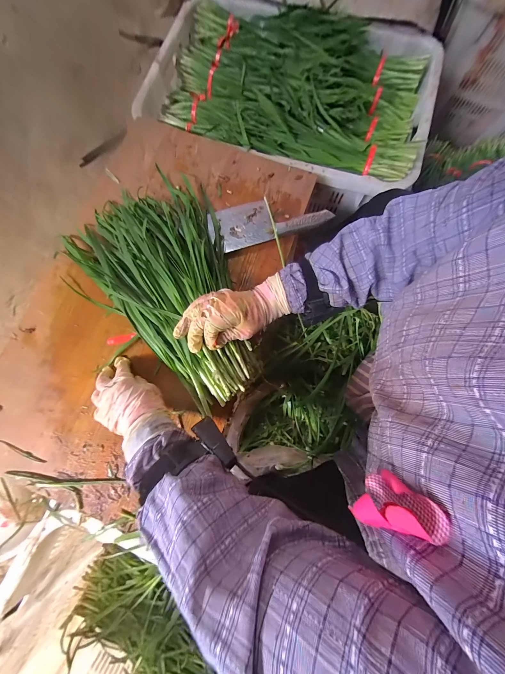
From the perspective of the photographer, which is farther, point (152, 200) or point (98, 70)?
point (98, 70)

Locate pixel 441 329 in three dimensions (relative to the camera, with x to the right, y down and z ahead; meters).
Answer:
(0.151, -0.006, 0.190)

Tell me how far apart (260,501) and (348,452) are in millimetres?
215

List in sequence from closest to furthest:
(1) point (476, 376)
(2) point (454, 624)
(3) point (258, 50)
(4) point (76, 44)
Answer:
(2) point (454, 624) < (1) point (476, 376) < (3) point (258, 50) < (4) point (76, 44)

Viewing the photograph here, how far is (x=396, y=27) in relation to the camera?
45.9 cm

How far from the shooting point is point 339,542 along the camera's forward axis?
214 mm

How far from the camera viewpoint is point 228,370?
0.361m

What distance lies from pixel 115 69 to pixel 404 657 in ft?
5.180

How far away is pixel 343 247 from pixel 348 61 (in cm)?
50.3

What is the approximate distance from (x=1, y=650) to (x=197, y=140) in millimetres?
995

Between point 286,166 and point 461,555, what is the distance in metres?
0.597

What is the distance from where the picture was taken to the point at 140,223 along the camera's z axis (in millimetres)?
407

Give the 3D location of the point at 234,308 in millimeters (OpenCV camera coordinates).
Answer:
(-26, -40, 331)

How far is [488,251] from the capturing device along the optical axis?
181 mm

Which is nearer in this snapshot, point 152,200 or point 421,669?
point 421,669

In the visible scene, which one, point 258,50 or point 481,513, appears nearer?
point 481,513

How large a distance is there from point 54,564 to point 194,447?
1.495 ft

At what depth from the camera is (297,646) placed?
0.135 m

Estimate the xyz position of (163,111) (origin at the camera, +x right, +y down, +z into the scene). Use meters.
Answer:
(-0.221, -0.559, 0.588)

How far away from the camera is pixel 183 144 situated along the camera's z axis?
49.5cm

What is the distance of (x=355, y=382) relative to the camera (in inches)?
15.58

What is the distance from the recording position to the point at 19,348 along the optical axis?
1.394 ft

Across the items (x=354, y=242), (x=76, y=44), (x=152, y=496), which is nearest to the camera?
(x=152, y=496)
